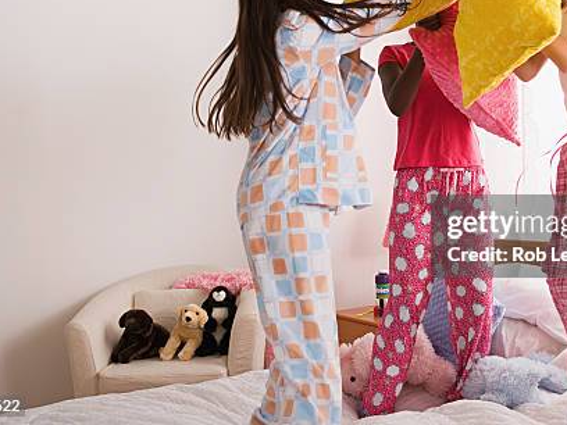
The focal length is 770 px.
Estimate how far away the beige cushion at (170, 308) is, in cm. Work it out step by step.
Edges: (133, 295), (205, 298)
True size: about 28.2 cm
Apparent size = sqrt((205 - 133)^2 + (298 - 295)^2) = 72 px
Depth = focal length * true size / apparent size = 770 * 28.2 / 72 = 301.6 cm
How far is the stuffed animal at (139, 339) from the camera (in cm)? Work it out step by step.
Edges: (110, 362), (168, 331)
True size: about 24.0 cm
Apparent size = sqrt((168 - 110)^2 + (362 - 331)^2) = 66 px
Depth = focal length * true size / apparent size = 770 * 24.0 / 66 = 280.0 cm
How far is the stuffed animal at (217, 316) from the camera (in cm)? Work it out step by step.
Edges: (221, 285), (213, 355)
True size: about 26.3 cm
Apparent size = sqrt((221 - 213)^2 + (355 - 285)^2) = 70 px
Depth = focal length * true size / apparent size = 770 * 26.3 / 70 = 289.3 cm
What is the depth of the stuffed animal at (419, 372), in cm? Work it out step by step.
Edges: (341, 368), (453, 367)
True size: about 31.0 cm
Apparent size = sqrt((453 - 341)^2 + (368 - 367)^2) = 112 px
Depth = focal length * true size / apparent size = 770 * 31.0 / 112 = 213.1 cm
